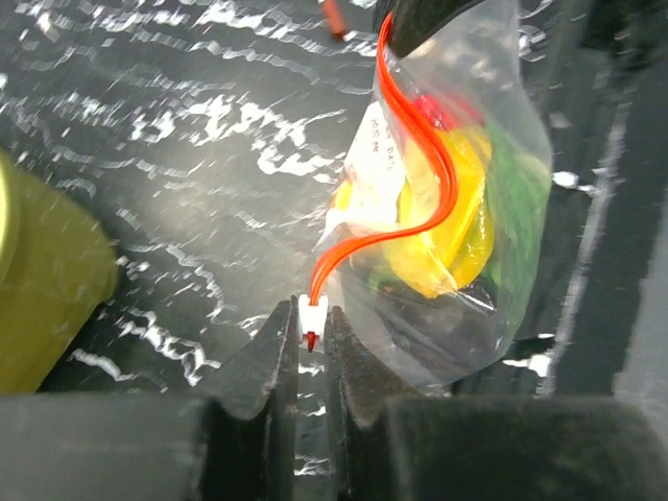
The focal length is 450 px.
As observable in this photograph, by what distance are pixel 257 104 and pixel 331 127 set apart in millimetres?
75

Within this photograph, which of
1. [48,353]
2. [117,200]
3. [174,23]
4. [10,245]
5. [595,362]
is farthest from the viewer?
[174,23]

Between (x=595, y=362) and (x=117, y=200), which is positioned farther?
(x=117, y=200)

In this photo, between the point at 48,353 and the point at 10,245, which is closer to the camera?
the point at 10,245

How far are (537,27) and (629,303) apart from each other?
0.265 metres

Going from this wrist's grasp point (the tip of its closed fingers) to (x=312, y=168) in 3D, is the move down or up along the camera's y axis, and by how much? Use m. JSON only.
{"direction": "up", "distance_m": 0.095}

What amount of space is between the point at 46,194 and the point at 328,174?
22.5cm

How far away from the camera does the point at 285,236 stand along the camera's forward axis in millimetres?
404

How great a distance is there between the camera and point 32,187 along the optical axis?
0.295m

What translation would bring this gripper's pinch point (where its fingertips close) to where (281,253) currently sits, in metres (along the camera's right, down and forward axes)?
(-0.040, -0.018, 0.253)

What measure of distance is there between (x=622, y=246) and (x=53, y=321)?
460 mm

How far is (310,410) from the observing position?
0.375 m

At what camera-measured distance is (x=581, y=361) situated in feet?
1.227

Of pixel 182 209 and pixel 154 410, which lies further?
pixel 182 209

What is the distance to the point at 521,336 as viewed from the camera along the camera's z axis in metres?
0.381

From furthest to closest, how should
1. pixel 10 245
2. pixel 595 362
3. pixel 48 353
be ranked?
pixel 595 362, pixel 48 353, pixel 10 245

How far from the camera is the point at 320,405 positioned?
0.376 metres

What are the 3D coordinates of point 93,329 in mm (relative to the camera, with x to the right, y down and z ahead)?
(-217, 71, 395)

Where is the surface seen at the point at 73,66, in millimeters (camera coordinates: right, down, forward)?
(-264, -187, 445)

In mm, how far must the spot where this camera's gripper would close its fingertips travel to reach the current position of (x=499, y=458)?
119

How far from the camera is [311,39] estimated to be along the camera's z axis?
0.438 m

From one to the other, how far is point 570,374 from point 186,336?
0.325 metres

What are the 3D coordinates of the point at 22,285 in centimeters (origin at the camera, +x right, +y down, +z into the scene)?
(-19.4, 2.2, 27.2)

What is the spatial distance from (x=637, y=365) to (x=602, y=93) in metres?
0.241

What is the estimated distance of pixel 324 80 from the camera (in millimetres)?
430

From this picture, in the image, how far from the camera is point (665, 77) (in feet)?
1.362

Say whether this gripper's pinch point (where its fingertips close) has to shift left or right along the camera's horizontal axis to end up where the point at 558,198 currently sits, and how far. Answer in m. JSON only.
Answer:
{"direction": "right", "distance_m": 0.205}
